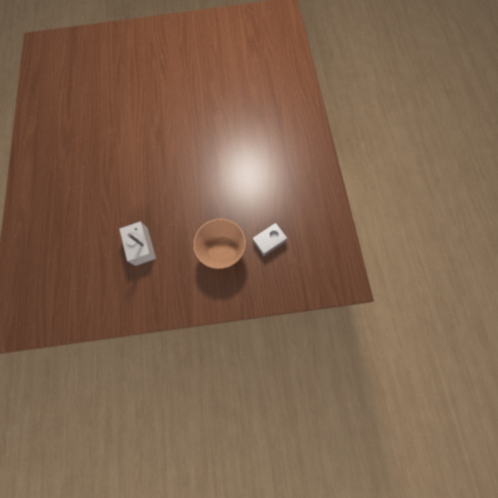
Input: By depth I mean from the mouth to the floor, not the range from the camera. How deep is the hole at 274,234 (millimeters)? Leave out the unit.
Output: 11
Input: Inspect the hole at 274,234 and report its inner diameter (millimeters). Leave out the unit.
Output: 22
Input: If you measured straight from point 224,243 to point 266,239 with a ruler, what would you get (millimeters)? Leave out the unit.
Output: 100
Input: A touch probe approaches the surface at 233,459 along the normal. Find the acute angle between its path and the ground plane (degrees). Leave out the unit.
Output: 90
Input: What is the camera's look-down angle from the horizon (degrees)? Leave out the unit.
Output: 73
